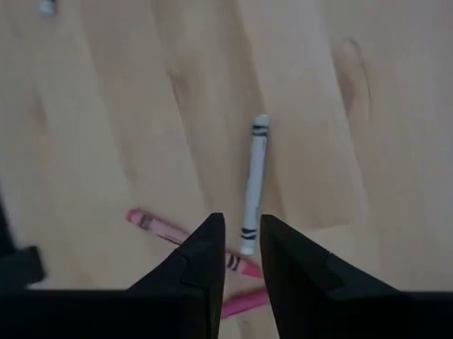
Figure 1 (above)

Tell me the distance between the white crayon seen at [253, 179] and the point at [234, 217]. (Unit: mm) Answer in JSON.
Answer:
{"answer_mm": 27}
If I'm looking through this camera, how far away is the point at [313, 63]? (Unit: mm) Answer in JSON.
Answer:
{"answer_mm": 171}
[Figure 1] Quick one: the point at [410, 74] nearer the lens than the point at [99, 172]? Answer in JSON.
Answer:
{"answer": true}
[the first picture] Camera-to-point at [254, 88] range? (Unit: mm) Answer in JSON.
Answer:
{"answer_mm": 178}
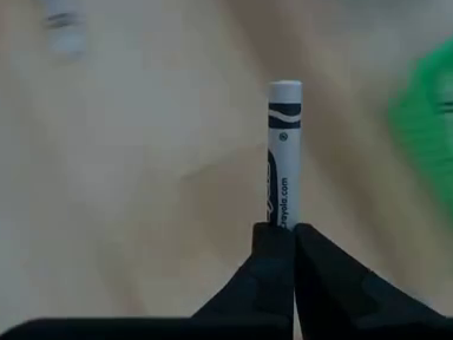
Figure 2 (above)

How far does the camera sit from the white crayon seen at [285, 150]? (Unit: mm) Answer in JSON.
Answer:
{"answer_mm": 95}
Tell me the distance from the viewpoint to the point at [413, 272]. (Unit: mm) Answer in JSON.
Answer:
{"answer_mm": 211}
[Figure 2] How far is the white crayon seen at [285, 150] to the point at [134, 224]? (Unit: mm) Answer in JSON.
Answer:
{"answer_mm": 127}
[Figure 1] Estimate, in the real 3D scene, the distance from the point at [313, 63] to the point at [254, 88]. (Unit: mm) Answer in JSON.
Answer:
{"answer_mm": 35}
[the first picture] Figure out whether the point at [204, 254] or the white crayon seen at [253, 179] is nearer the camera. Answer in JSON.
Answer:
{"answer": "point at [204, 254]"}
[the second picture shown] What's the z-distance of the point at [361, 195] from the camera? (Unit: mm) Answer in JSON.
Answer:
{"answer_mm": 211}
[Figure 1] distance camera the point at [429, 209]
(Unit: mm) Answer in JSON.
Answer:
{"answer_mm": 168}
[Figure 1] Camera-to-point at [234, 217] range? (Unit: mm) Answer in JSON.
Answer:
{"answer_mm": 188}
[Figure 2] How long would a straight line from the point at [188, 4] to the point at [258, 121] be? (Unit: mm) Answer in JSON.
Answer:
{"answer_mm": 74}
